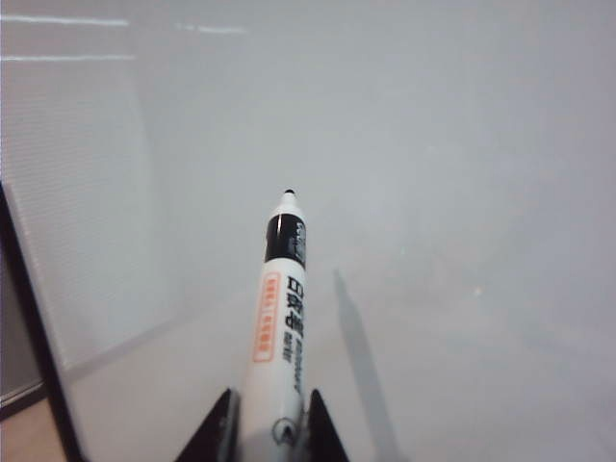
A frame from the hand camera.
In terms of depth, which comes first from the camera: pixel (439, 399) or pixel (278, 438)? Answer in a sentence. Depth-wise, of pixel (439, 399) and pixel (278, 438), the nearer is pixel (278, 438).
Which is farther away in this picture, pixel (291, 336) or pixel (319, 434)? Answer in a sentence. Between pixel (291, 336) and pixel (319, 434), the object deeper in the scene is pixel (291, 336).
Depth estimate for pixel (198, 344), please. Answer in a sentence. The photo places pixel (198, 344) at a depth of 0.397 m.
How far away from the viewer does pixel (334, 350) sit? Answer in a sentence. Pixel (334, 350) is at a depth of 0.294 m.
